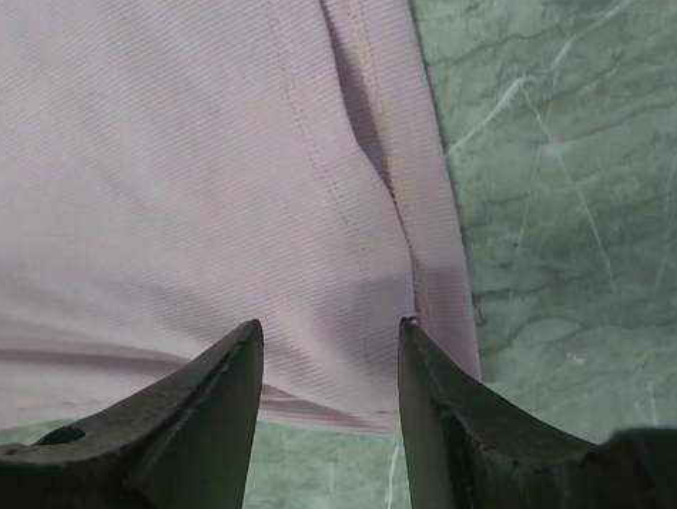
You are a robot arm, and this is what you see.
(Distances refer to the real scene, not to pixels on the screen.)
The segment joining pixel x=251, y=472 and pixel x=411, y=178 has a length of 13 centimeters.
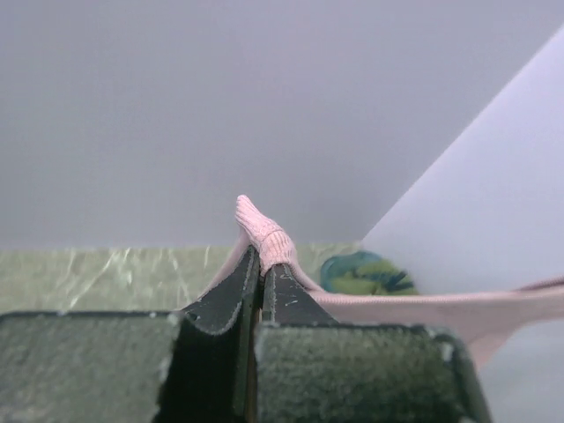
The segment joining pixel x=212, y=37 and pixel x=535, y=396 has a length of 88 centimeters.
